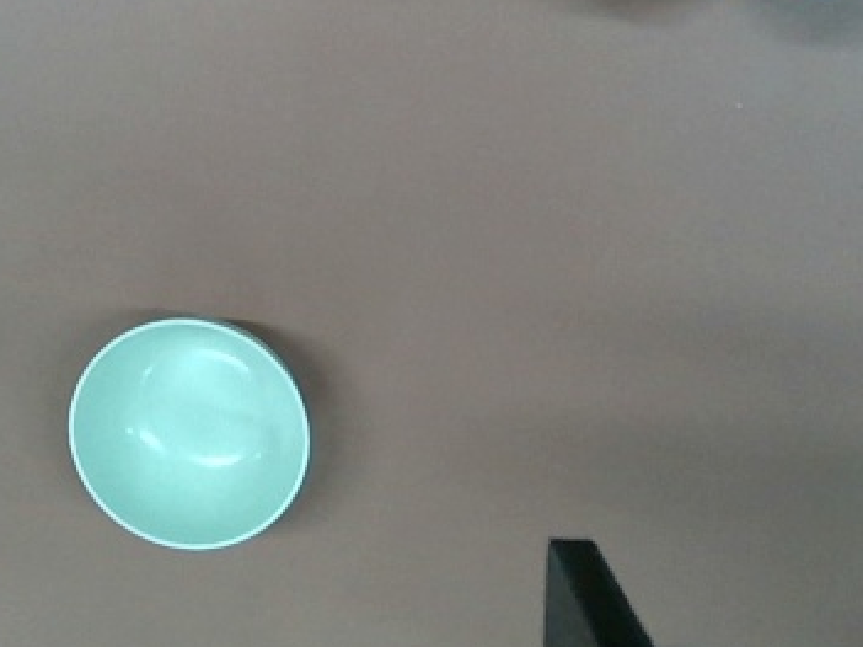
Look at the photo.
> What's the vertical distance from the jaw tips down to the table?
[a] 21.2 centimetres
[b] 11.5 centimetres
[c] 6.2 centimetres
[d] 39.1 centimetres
[d] 39.1 centimetres
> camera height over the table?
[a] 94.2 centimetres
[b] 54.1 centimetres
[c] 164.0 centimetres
[b] 54.1 centimetres
